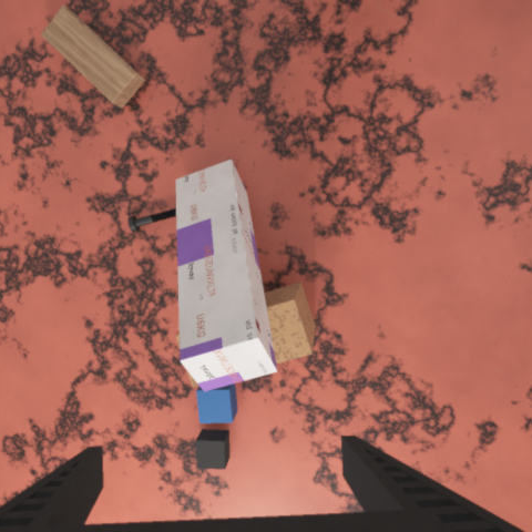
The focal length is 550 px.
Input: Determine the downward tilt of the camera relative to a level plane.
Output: 82 degrees
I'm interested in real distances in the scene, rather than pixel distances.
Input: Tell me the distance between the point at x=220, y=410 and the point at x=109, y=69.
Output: 326 millimeters
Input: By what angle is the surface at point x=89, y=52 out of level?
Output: 0 degrees
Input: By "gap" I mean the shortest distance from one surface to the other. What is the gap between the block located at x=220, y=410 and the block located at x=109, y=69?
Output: 273 millimeters
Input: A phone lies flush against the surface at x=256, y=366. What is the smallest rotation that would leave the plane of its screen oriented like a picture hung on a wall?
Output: 48 degrees
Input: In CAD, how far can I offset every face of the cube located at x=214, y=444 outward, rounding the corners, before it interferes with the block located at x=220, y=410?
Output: 18 millimeters
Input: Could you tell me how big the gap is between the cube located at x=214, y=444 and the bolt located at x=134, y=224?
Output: 204 millimeters
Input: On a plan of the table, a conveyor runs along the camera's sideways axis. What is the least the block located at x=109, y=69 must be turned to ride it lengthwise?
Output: 43 degrees
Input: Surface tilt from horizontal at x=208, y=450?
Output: 0 degrees
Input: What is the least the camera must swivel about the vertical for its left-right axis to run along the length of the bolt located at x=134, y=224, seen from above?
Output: 14 degrees
